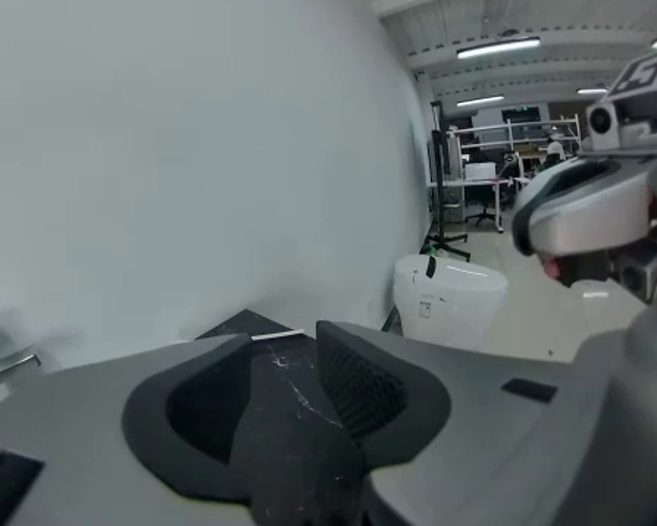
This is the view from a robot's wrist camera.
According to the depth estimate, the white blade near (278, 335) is 0.408 meters from the camera.
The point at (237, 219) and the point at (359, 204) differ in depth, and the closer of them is the point at (237, 219).
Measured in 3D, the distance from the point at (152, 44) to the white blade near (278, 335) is 0.641 meters.
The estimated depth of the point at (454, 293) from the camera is 1.261 meters.
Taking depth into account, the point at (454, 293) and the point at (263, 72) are 1.397 meters apart.
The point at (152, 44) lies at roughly 0.213 meters from the camera.
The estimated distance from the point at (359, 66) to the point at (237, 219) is 1.375 meters.
